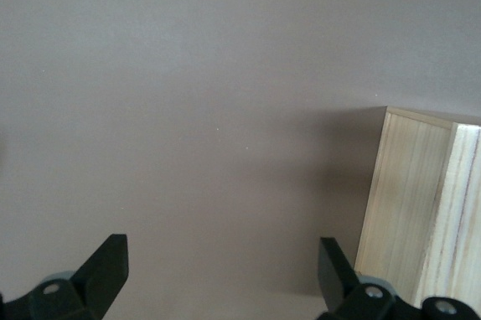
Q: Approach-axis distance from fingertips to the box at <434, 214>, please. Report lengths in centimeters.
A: Around 25.1 centimeters forward.
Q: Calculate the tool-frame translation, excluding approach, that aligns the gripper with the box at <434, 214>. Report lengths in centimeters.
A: It's 25.8 centimeters to the right and 6.6 centimeters down.
